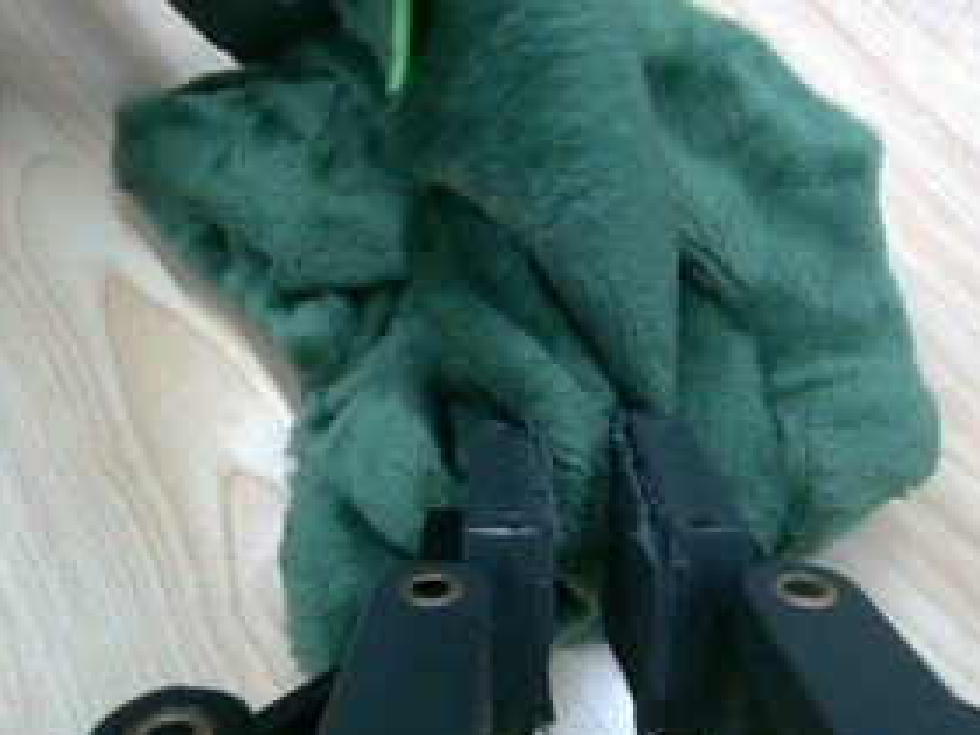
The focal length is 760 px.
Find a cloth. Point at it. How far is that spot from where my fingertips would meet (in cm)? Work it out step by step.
Where the fingertips would meet: pixel (570, 463), depth ≈ 11.2 cm
Cloth: pixel (544, 236), depth ≈ 9.3 cm
Ahead = object depth − fingertip depth = 9.3 − 11.2 = -1.9 cm
Right of the fingertips ≈ -0.5 cm
Down from the fingertips ≈ -2.9 cm
Total distance = √(ahead² + right² + down²) = √((-1.9)² + (-0.5)² + (-2.9)²) = 3.5 cm
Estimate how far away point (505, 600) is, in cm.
7.7
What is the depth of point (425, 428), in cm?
10.1
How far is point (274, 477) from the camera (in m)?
0.148
